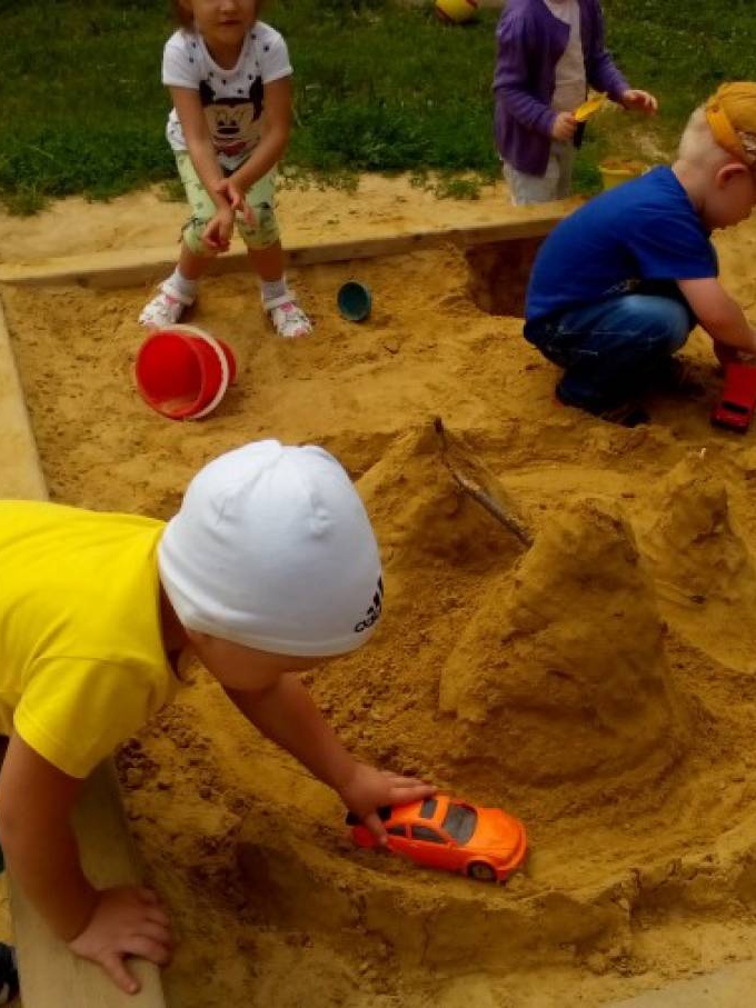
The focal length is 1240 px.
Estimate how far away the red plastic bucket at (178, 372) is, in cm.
367.4
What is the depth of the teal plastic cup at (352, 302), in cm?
416.0
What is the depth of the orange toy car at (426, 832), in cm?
220.3
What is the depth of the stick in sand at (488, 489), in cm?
283.0
